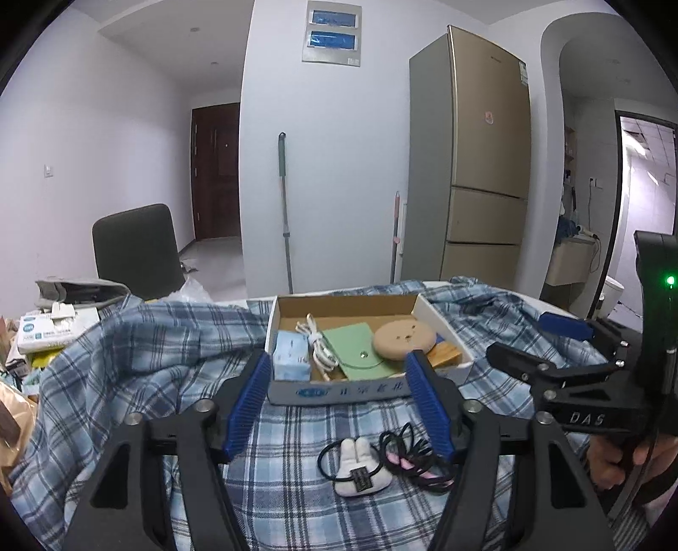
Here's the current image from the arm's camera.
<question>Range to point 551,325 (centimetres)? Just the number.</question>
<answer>18</answer>
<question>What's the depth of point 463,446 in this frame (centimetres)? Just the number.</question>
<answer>6</answer>
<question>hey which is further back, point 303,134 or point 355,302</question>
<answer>point 303,134</answer>
